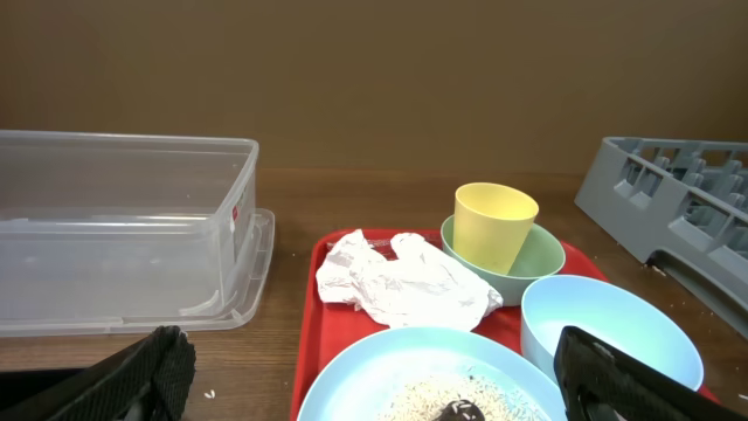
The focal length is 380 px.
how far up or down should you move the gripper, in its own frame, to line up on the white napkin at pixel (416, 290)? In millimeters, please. Down 141 mm.
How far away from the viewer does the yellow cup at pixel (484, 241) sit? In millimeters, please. 348 mm.
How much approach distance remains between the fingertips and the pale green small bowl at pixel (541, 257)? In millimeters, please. 248 mm.
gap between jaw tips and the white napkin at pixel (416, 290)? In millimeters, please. 250 mm.
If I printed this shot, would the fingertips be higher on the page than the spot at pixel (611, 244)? No.
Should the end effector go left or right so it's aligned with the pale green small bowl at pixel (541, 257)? Right.
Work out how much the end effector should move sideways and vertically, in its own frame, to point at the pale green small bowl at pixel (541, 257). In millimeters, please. Right 166 mm and down 135 mm.
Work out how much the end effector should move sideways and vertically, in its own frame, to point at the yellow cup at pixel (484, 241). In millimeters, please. Right 101 mm and down 105 mm.
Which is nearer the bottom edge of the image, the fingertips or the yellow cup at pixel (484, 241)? The fingertips.
